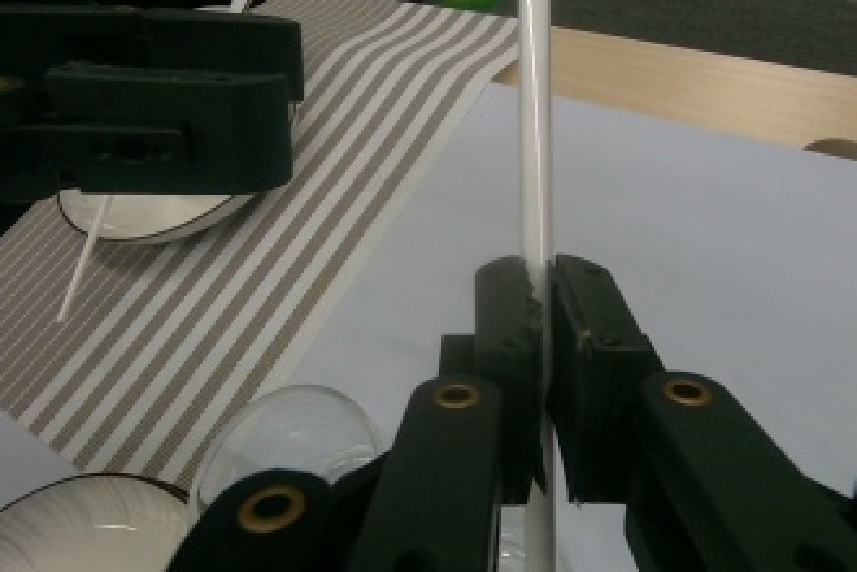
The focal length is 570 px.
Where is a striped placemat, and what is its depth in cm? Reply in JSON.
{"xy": [203, 308], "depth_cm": 35.6}
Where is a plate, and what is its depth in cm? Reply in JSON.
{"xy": [102, 523], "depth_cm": 27.1}
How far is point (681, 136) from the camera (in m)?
0.36
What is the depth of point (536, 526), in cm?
9.1
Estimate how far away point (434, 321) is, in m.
0.32
